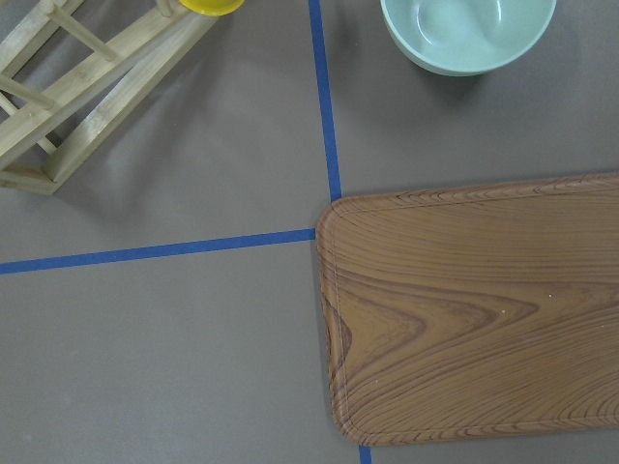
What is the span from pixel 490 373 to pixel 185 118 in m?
0.351

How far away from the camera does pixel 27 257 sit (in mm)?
412

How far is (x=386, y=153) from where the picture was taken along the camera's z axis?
0.401 m

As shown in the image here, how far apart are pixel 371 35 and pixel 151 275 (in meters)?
0.293

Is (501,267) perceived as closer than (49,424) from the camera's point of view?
Yes

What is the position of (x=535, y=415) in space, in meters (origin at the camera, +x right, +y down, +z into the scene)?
(0.193, 0.155, 0.385)

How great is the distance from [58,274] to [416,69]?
1.224ft

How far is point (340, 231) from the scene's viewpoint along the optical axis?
39.2 centimetres

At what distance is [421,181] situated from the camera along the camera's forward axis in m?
0.399

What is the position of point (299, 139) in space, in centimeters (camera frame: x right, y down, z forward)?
(-1.0, -8.5, 40.4)

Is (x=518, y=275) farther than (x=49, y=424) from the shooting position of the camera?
No

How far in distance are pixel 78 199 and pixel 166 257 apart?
97mm

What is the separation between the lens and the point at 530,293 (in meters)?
0.385

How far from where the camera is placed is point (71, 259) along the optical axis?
1.348 feet

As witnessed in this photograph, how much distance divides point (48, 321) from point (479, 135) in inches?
16.66

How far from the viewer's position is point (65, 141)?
0.394 metres

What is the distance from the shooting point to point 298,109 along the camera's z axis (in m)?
0.404

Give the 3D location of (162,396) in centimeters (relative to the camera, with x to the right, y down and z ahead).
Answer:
(-13.3, 14.7, 40.7)

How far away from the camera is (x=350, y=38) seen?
402 millimetres

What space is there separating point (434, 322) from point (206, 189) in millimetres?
233
